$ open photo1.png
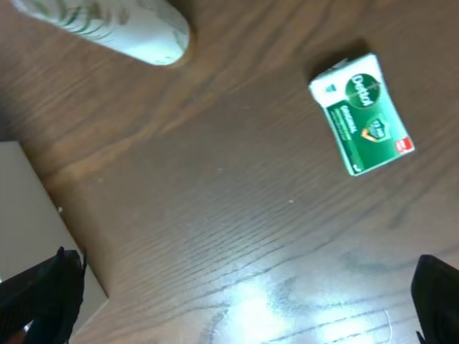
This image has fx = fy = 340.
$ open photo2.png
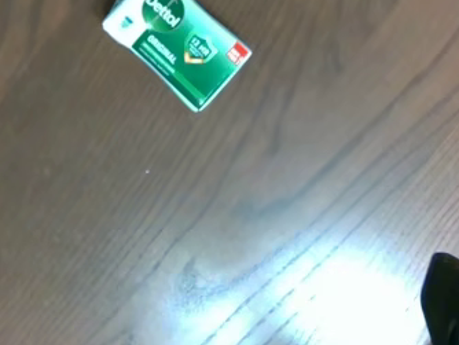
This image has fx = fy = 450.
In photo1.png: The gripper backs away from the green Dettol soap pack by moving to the left.
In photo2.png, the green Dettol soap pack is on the left.
